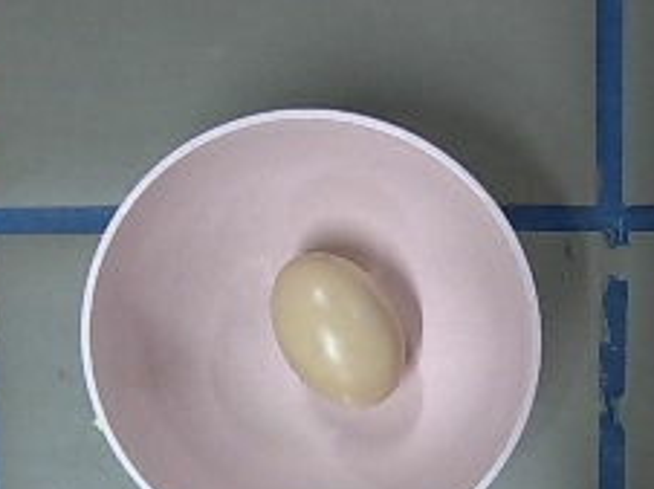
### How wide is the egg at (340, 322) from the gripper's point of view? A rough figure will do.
I'd put it at 6 cm.

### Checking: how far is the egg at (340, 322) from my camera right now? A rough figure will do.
Roughly 46 cm from the viewpoint.

